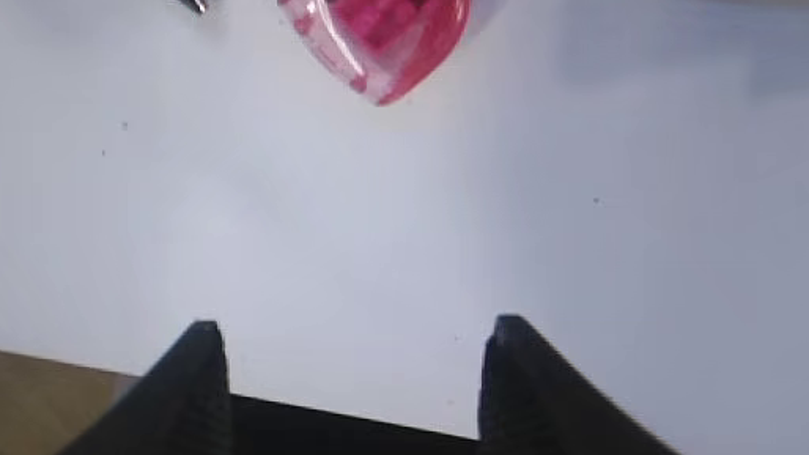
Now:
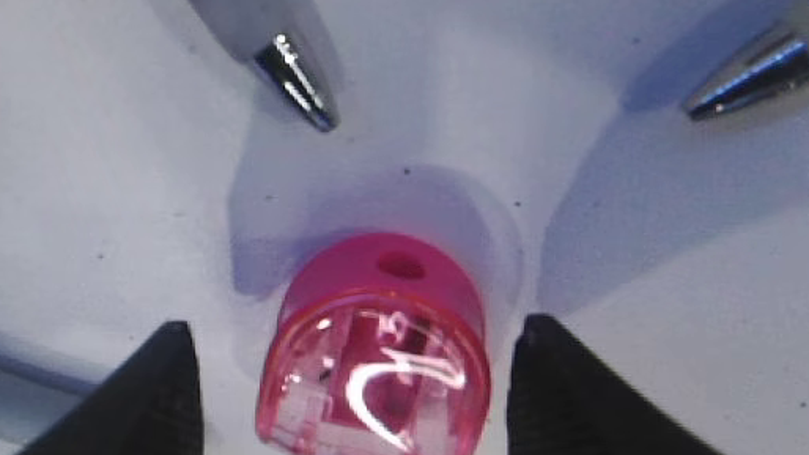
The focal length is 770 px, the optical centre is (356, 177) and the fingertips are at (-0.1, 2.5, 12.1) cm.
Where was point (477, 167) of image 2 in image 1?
out of view
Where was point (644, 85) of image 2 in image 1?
out of view
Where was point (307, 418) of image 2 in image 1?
[311, 12]
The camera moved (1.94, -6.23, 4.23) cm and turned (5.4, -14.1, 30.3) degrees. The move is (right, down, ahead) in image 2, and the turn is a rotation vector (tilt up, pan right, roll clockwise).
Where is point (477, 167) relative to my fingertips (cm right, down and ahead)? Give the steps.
Match in image 1: out of view, so can't triangulate
Depth ≈ 12.3 cm
Right of the camera = (x − centre x) × depth ÷ focal length = (477 − 356) × 12.3 ÷ 770 = 1.9 cm
Down from the camera = (y − centre y) × depth ÷ focal length = (167 − 177) × 12.3 ÷ 770 = -0.2 cm
From the fingertips = (right, down, depth) − fingertips = (1.9, -0.2, 12.3) − (-0.1, 2.5, 12.1) = (2.0, -2.7, 0.2) cm
Between the fingers? no
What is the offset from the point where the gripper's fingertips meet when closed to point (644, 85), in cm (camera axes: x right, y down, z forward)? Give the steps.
Match in image 1: out of view, so can't triangulate
Depth ≈ 11.5 cm
Right of the camera = (x − centre x) × depth ÷ focal length = (644 − 356) × 11.5 ÷ 770 = 4.3 cm
Down from the camera = (y − centre y) × depth ÷ focal length = (85 − 177) × 11.5 ÷ 770 = -1.4 cm
From the fingertips = (right, down, depth) − fingertips = (4.3, -1.4, 11.5) − (-0.1, 2.5, 12.1) = (4.4, -3.9, -0.6) cm
Between the fingers? no
